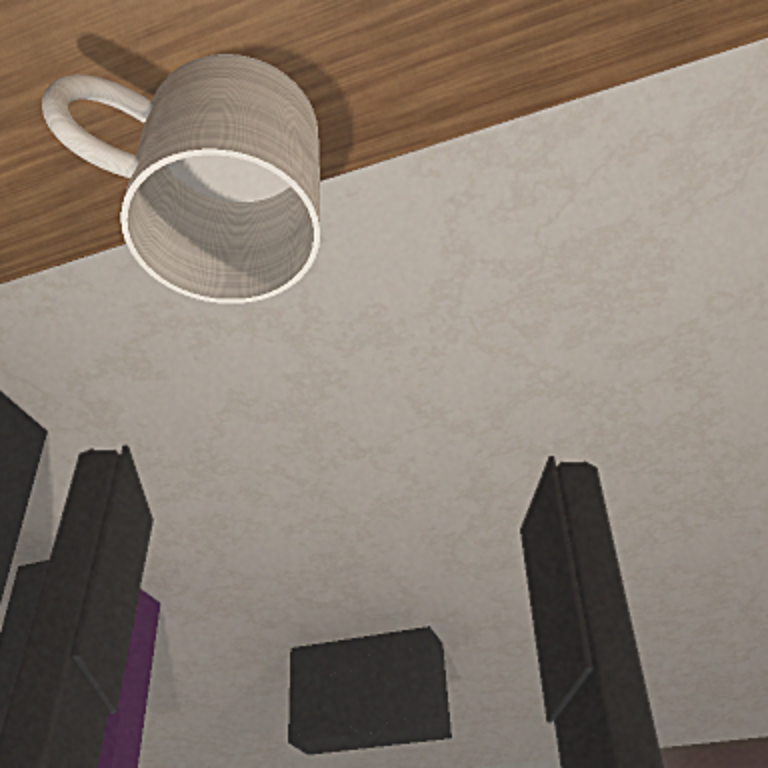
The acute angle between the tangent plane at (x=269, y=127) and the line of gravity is 1°.
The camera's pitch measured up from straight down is 51°.
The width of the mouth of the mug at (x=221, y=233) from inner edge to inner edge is 7.9 centimeters.
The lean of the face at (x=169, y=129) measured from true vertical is 1°.
